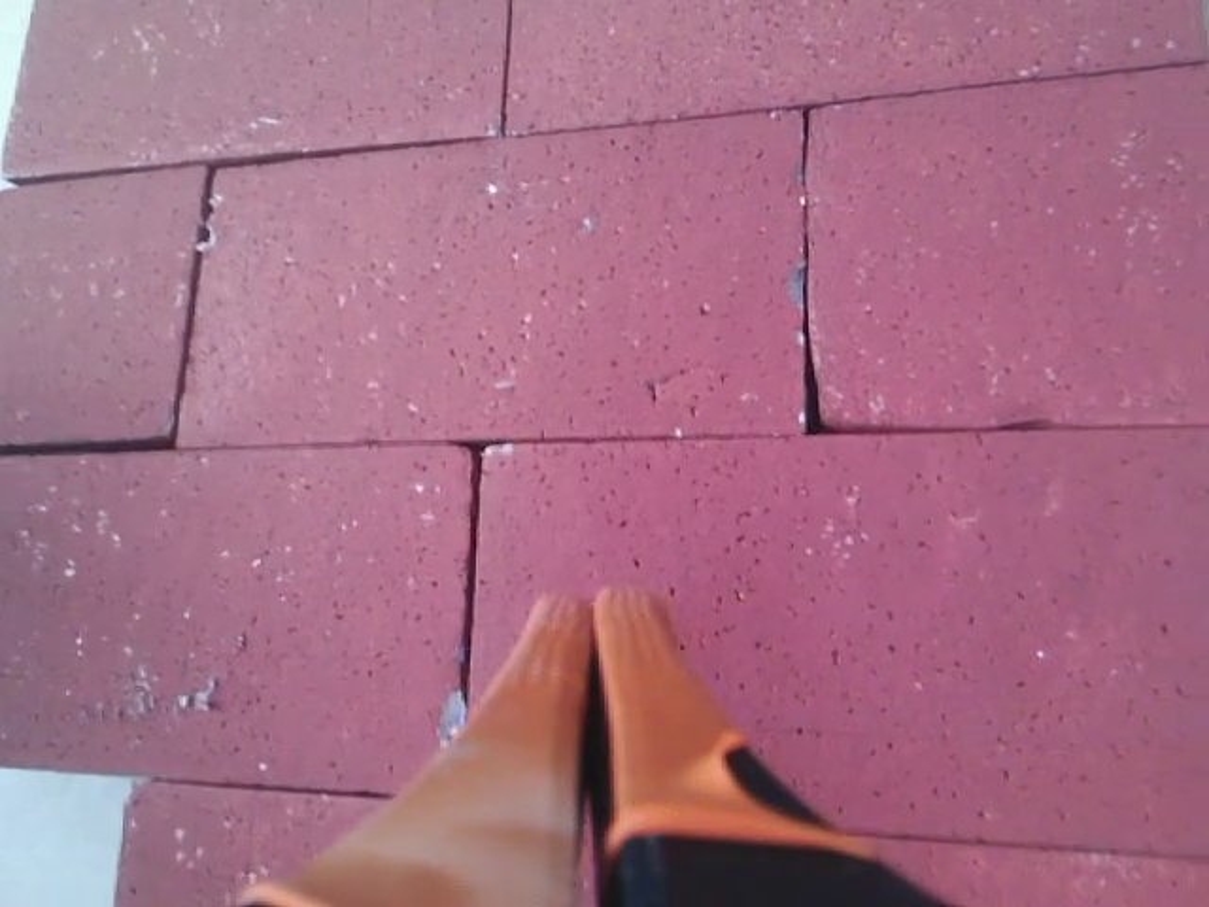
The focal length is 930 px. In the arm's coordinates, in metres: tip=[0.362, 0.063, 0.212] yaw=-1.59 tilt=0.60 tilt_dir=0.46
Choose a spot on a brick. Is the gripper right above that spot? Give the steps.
Brick: at (1009, 237)
Going straight down, the gripper lands at: (761, 609)
Offset right in the picture: about 0.079 m
Offset up in the picture: about 0.119 m
Picture right, in the arm's axes = (cos(yaw), sin(yaw)) = (cos(-1.59), sin(-1.59)) = (-0.019, -1.000)
Picture up, in the arm's axes = (-sin(yaw), cos(yaw)) = (1.000, -0.019)
Move = offset right * picture right + offset up * picture up = 0.079 * (-0.019, -1.000) + 0.119 * (1.000, -0.019) = (0.117, -0.081) m
Target = tip + move = (0.362, 0.063) + (0.117, -0.081) = (0.479, -0.018) m
Distance to move = sqrt(0.117^2 + (-0.081)^2) = 0.142 m
Lined up (within 0.02 m)? 0.142 >= 0.02, so no
